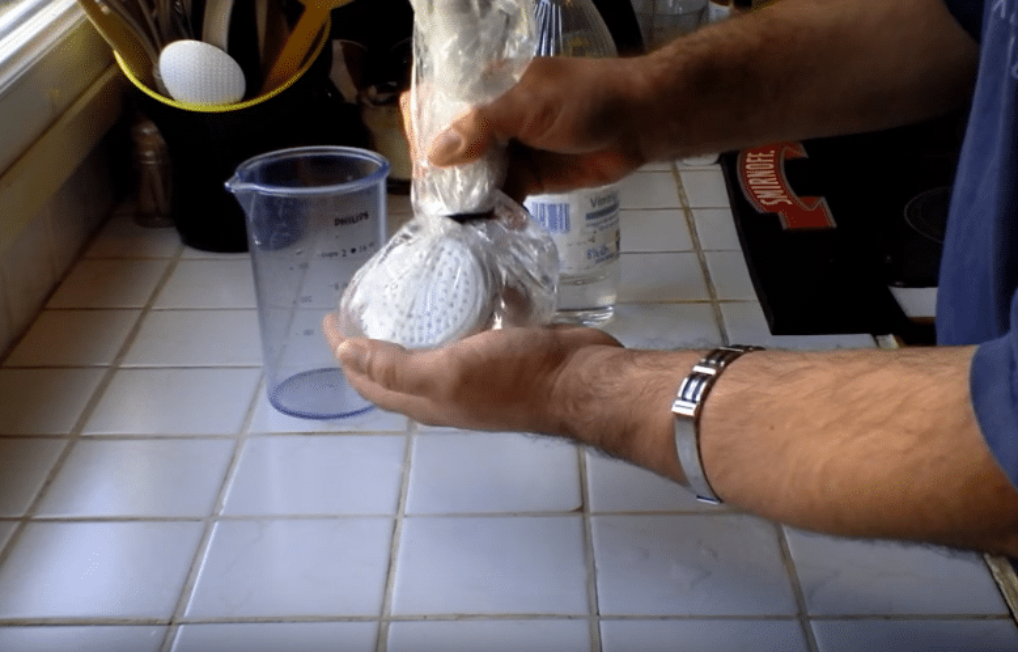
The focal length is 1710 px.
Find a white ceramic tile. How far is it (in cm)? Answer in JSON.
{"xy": [890, 579], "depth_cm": 83.3}
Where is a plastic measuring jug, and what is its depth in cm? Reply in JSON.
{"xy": [308, 262], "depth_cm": 99.0}
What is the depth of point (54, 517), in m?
0.870
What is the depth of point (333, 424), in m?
0.946
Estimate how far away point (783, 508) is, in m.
0.695
